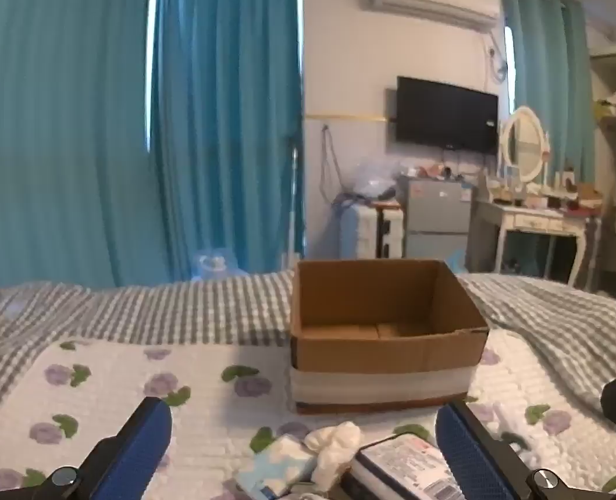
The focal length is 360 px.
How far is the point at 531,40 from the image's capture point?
1.924 metres

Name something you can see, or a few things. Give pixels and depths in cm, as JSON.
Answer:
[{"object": "blue-and-white tissue pack", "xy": [277, 470], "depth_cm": 28.4}, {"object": "barcode label", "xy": [411, 488], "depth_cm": 21.5}]

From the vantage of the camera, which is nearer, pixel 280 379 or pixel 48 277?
pixel 280 379

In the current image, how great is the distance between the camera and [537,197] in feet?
6.509

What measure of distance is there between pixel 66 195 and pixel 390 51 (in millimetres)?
1980

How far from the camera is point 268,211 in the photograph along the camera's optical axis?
229.3cm

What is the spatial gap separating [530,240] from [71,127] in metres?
2.766

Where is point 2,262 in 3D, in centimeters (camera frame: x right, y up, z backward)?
(-90.3, 0.7, -78.5)

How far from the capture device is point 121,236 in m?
1.591

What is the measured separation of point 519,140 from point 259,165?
1.768 m

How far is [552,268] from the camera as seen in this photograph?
2.248 m

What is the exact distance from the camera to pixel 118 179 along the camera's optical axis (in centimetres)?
157.2

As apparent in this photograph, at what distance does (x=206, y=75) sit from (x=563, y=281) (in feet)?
9.117

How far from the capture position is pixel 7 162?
31.20 inches

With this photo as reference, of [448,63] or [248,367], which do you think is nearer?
[248,367]

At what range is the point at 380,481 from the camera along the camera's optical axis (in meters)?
0.230

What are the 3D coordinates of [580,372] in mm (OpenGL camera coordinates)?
(397, -157, -385)

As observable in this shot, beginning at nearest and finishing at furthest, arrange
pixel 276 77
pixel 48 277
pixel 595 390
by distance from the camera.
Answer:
pixel 595 390 < pixel 48 277 < pixel 276 77
